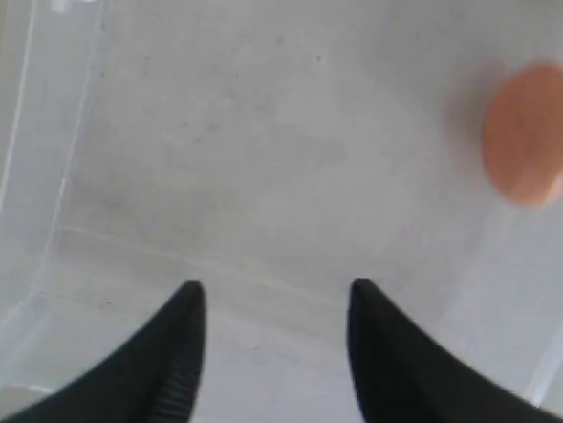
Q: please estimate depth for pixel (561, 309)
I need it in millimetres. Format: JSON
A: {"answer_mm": 264}
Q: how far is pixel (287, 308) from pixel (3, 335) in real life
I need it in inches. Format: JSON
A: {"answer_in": 6.0}
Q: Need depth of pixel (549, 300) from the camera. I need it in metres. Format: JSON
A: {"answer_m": 0.262}
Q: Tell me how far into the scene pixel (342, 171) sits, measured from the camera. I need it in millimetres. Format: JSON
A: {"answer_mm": 240}
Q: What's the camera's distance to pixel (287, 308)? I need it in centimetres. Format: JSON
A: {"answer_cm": 25.8}
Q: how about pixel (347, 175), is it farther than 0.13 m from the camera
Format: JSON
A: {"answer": true}
